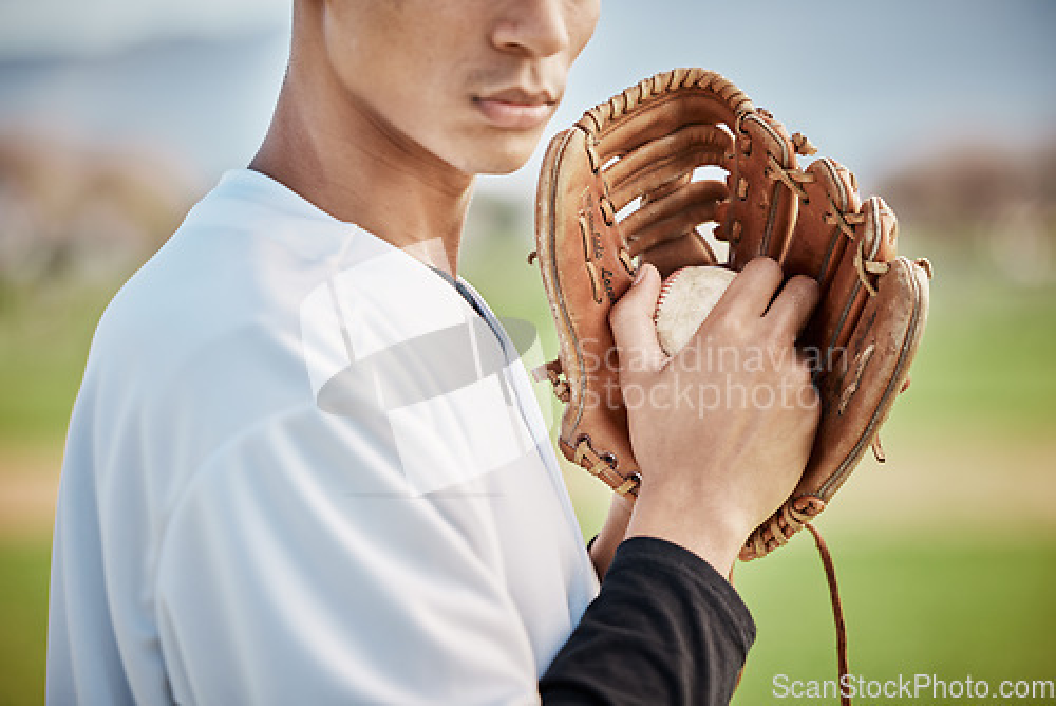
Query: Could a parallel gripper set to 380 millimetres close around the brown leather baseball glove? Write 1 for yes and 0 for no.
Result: 1
